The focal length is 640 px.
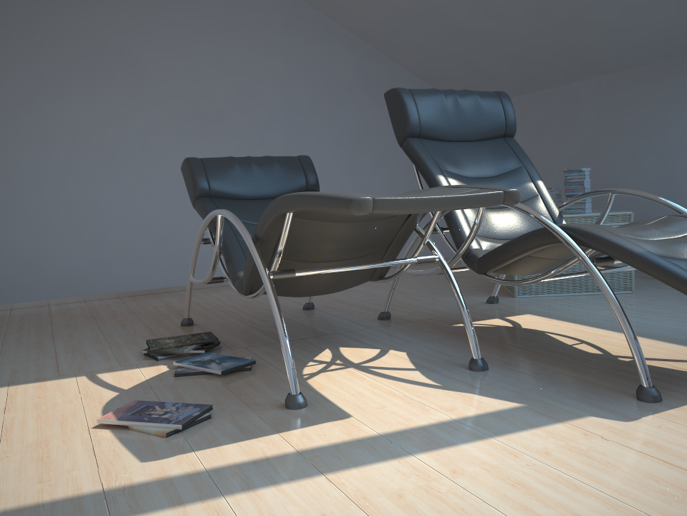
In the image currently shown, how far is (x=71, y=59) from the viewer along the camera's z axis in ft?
15.5

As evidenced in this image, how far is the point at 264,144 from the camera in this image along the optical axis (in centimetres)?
542

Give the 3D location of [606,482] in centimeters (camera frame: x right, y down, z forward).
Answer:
(61, 52, 148)

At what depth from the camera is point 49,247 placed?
4753 millimetres

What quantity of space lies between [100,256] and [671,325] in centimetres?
393

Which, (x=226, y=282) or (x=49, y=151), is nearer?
(x=49, y=151)

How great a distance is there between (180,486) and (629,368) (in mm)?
1683

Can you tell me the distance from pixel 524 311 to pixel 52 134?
3585 mm

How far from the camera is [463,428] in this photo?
1864 mm

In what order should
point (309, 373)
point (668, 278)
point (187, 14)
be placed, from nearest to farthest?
point (668, 278) → point (309, 373) → point (187, 14)

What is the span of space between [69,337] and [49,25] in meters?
2.52

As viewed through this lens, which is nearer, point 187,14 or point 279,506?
point 279,506

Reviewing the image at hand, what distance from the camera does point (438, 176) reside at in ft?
10.2

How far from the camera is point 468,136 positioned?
3420mm

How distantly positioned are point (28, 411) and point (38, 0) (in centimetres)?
355

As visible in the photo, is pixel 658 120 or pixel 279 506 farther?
pixel 658 120

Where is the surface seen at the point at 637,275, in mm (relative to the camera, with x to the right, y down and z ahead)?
(2154, 129, 4644)

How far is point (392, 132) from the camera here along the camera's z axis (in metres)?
5.95

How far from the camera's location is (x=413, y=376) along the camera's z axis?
2417 mm

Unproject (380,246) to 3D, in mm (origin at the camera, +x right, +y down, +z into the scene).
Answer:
(159, -48, 2755)

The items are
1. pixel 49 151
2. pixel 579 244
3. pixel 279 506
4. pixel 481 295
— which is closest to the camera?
pixel 279 506

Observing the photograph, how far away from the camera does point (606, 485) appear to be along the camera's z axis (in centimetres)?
146

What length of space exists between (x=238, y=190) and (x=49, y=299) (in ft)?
7.24
